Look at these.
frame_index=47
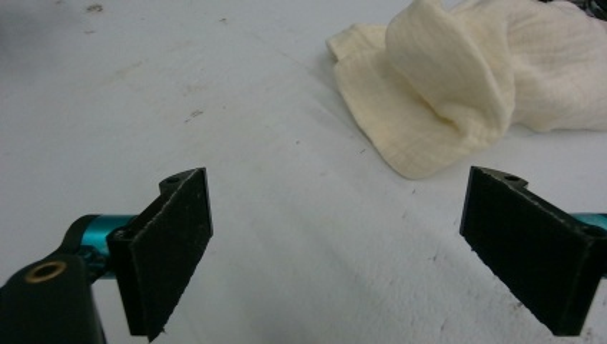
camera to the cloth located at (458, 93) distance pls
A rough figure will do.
18 centimetres

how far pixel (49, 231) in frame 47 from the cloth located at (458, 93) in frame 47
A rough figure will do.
25 centimetres

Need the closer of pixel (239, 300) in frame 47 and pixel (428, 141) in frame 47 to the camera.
pixel (239, 300) in frame 47

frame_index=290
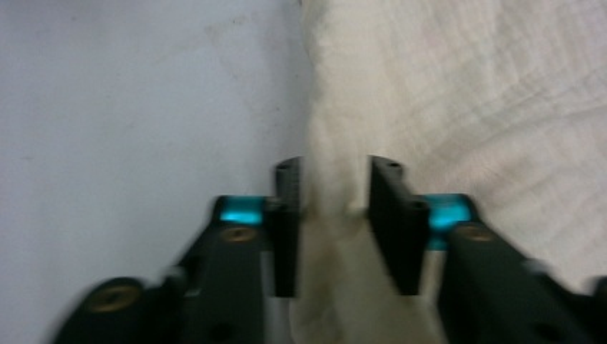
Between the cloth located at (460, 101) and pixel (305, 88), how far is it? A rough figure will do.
8 centimetres

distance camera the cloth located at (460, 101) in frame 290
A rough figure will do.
15 centimetres

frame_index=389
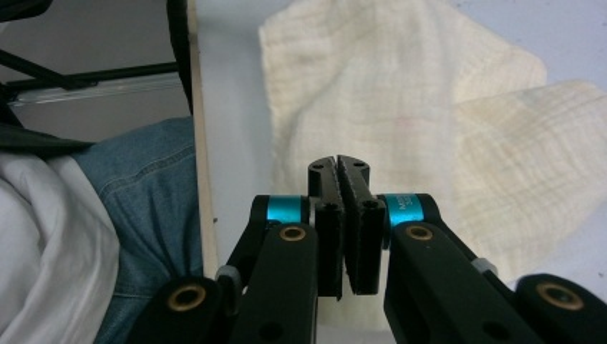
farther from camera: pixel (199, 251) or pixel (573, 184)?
pixel (199, 251)

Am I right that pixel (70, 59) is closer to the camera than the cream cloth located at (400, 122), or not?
no

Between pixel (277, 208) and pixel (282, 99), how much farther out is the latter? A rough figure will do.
16 centimetres

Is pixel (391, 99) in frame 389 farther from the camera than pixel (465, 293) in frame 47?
yes

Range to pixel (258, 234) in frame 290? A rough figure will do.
7 centimetres

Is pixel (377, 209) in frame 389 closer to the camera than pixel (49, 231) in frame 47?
yes

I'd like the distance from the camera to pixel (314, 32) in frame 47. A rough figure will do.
31 centimetres

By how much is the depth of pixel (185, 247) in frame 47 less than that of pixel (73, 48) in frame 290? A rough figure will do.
8 centimetres

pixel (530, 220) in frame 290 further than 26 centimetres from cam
no

